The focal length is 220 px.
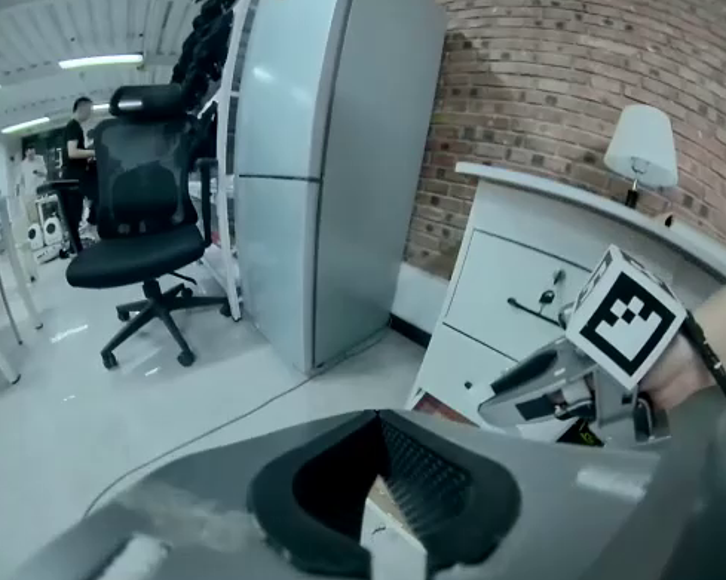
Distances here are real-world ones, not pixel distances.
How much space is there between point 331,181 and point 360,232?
0.670 ft

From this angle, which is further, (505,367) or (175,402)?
(175,402)

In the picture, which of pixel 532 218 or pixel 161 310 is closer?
pixel 532 218

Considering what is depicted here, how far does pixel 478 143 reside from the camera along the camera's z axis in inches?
27.74

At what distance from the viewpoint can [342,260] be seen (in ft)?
2.320

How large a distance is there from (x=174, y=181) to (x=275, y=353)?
927mm

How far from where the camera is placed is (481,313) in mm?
366

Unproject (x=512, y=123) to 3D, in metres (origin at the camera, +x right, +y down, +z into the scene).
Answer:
(0.532, -0.600, 0.604)

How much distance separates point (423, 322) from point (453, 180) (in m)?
0.641

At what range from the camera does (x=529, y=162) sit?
0.615 m

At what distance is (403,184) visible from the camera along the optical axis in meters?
0.792

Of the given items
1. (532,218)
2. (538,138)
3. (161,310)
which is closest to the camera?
(532,218)

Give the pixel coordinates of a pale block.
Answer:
(394, 564)

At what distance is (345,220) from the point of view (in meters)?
0.645

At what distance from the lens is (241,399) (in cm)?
66.3

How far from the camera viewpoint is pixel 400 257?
3.269 ft

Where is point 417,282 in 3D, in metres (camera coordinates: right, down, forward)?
(0.255, -0.035, 1.019)
